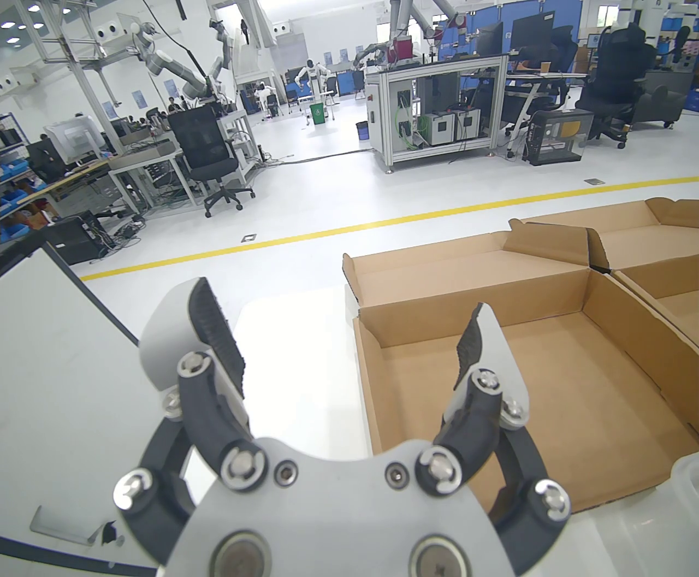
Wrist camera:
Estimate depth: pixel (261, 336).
0.43 m

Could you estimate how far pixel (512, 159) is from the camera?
2.65 m

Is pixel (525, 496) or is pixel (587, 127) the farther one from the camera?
pixel (587, 127)

